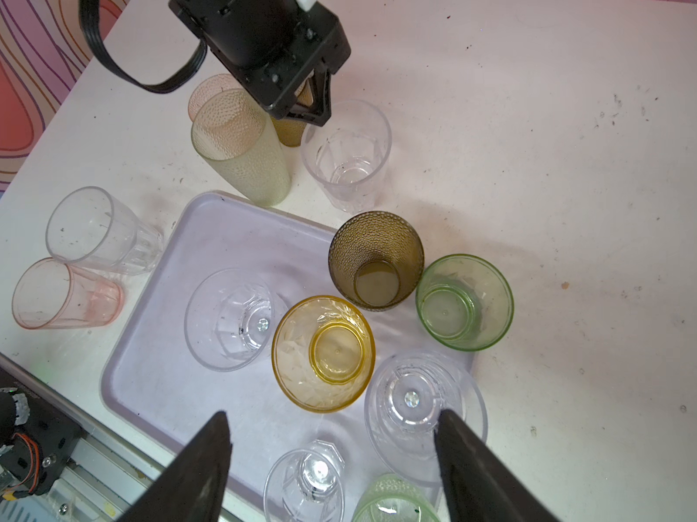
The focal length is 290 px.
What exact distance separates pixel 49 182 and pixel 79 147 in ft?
0.232

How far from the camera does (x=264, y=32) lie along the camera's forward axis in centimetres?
16.9

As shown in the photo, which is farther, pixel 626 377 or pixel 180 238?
pixel 180 238

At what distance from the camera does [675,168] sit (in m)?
0.336

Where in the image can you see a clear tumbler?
(346, 153)

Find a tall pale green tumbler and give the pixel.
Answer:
(239, 149)

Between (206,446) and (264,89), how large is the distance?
0.186 metres

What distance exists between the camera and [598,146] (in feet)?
1.154

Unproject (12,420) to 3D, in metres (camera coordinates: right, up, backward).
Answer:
(-0.382, -0.170, -0.306)

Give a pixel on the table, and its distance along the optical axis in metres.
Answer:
(561,181), 0.345 metres

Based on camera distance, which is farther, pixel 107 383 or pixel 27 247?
pixel 27 247

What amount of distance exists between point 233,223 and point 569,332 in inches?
15.28

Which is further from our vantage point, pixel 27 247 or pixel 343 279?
pixel 27 247

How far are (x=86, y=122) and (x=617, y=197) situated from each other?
0.749 meters

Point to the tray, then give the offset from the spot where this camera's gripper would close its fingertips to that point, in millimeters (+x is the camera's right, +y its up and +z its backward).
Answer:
(163, 384), offset (-208, -84, -232)

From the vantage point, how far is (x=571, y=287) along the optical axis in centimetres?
31.4

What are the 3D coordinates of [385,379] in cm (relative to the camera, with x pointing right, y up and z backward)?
(2.7, -8.4, -22.4)

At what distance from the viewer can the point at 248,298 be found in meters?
0.339

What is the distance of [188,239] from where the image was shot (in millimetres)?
373

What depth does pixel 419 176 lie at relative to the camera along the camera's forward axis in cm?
36.5

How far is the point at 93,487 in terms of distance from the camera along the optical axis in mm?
305
